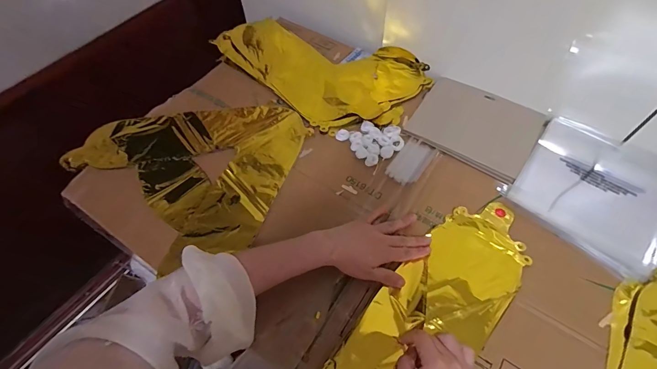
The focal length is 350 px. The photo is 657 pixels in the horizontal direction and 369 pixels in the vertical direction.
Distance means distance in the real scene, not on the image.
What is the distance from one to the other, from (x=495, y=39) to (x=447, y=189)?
0.31 meters

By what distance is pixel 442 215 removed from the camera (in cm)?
53.3

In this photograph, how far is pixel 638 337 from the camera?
435 millimetres

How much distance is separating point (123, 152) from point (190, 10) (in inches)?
23.17

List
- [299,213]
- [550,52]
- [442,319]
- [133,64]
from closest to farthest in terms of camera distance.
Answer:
[442,319] → [299,213] → [550,52] → [133,64]

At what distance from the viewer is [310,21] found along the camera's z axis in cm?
85.3

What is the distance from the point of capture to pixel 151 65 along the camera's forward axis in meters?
0.99

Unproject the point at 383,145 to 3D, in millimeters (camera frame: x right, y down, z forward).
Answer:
(94, -66, 601)

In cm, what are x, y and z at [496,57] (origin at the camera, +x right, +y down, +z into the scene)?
(32.0, -24.1, 66.4)

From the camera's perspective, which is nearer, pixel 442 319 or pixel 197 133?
pixel 442 319

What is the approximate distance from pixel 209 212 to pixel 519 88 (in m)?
0.62

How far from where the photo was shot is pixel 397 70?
0.71m

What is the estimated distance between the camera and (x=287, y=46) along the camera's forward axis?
763 mm

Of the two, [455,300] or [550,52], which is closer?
[455,300]

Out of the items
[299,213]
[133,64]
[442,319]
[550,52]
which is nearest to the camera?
[442,319]

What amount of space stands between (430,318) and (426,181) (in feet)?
0.69

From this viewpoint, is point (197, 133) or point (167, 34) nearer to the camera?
point (197, 133)

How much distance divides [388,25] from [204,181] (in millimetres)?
449

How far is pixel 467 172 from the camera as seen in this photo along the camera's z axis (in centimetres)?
56.5

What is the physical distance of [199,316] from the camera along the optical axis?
38.4 centimetres

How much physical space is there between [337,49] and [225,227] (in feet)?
1.52

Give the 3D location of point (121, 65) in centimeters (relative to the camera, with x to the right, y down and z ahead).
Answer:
(-55.7, -32.0, 93.8)

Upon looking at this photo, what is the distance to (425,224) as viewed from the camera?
524 millimetres
